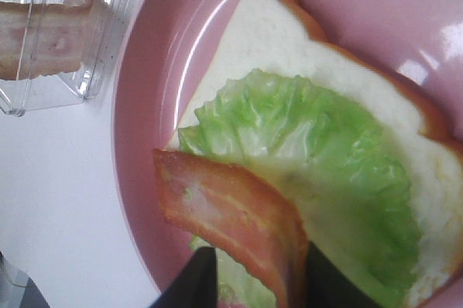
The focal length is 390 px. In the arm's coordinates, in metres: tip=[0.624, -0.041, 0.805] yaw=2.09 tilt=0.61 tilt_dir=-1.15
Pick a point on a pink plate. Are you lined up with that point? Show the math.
Pink plate: pixel (439, 42)
Going straight down, the gripper lands at: (299, 229)
Offset right in the image ≈ 0.033 m
Offset up in the image ≈ 0.068 m
Image right, in the arm's axes = (cos(yaw), sin(yaw)) = (cos(2.09), sin(2.09)) = (-0.496, 0.868)
Image up, in the arm's axes = (-sin(yaw), cos(yaw)) = (-0.868, -0.496)
Move = offset right × image right + offset up × image up = 0.033 × (-0.496, 0.868) + 0.068 × (-0.868, -0.496) = (-0.075, -0.005) m
New position = tip + move = (0.624, -0.041) + (-0.075, -0.005) = (0.549, -0.046) m
Distance to move = √((-0.075)² + (-0.005)²) = 0.075 m
Lined up (within 0.02 m)? 0.075 ≥ 0.02, so no
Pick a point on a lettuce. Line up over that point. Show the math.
Lettuce: pixel (308, 139)
Going straight down, the gripper lands at: (299, 229)
Offset right in the image ≈ -0.001 m
Offset up in the image ≈ 0.034 m
Image right, in the arm's axes = (cos(yaw), sin(yaw)) = (cos(2.09), sin(2.09)) = (-0.496, 0.868)
Image up, in the arm's axes = (-sin(yaw), cos(yaw)) = (-0.868, -0.496)
Move = offset right × image right + offset up × image up = -0.001 × (-0.496, 0.868) + 0.034 × (-0.868, -0.496) = (-0.029, -0.018) m
New position = tip + move = (0.624, -0.041) + (-0.029, -0.018) = (0.595, -0.059) m
Distance to move = √((-0.029)² + (-0.018)²) = 0.034 m
Lined up before the move (within 0.02 m)? 0.034 ≥ 0.02, so no
